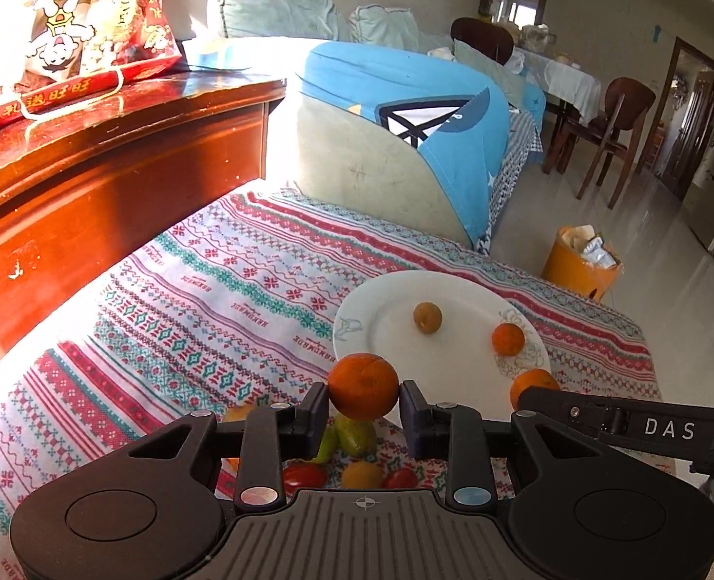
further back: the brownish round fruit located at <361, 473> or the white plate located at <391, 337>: The white plate.
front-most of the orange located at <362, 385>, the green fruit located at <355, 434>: The orange.
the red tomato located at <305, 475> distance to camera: 8.0 inches.
